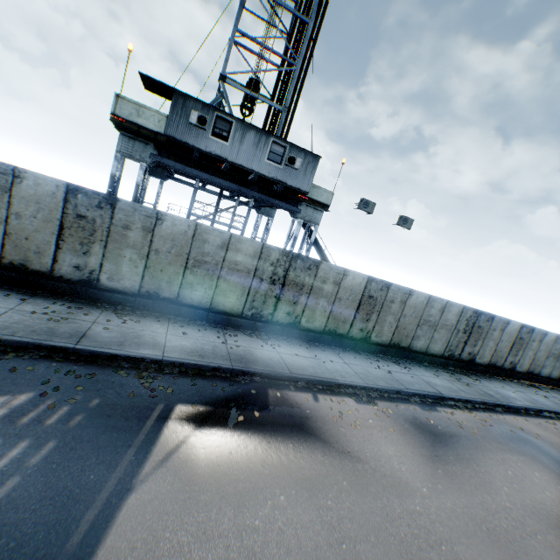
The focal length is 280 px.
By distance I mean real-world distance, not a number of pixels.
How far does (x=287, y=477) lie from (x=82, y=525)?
310 centimetres

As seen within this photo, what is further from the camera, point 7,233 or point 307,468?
point 7,233

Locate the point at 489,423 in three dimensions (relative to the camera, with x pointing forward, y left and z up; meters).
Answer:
(10.24, -7.67, -5.23)

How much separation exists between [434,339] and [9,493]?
609 inches

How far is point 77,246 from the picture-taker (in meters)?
8.55

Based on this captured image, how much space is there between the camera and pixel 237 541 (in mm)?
3811

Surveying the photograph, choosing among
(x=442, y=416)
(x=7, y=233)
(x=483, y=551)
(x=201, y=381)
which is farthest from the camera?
(x=442, y=416)

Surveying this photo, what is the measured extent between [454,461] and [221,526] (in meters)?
6.36

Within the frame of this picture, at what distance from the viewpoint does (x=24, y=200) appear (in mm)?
7898

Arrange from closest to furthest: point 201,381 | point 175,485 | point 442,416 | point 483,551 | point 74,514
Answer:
point 74,514 → point 175,485 → point 483,551 → point 201,381 → point 442,416

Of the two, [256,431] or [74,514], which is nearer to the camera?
[74,514]

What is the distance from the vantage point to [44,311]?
7512 millimetres

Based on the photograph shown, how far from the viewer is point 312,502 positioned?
475 centimetres

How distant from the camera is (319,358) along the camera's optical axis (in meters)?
10.5

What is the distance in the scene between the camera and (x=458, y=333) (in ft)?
47.9

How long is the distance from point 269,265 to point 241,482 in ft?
23.2

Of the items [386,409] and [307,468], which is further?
[386,409]

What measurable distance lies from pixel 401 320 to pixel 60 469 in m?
12.8

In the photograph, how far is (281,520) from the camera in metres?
4.29

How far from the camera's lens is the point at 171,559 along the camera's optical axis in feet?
11.1

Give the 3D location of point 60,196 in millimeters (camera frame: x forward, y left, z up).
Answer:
(8117, 6354, 2422)

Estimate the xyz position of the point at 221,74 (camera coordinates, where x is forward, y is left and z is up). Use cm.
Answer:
(1486, 309, 1089)

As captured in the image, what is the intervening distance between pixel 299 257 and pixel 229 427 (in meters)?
6.62
